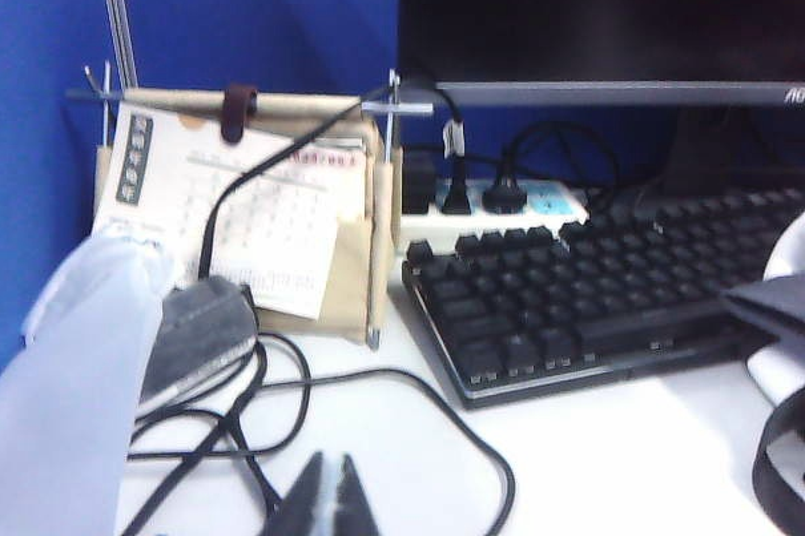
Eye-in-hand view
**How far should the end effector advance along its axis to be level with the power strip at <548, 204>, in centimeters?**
38.6

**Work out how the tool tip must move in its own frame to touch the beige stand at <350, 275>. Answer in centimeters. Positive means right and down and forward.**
(-1.8, 13.4, 24.7)

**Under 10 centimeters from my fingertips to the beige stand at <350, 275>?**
no

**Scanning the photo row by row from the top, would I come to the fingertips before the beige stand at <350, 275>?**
no

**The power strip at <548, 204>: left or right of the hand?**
right

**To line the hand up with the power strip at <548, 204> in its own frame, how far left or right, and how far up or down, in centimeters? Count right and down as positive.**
(13.8, 15.6)

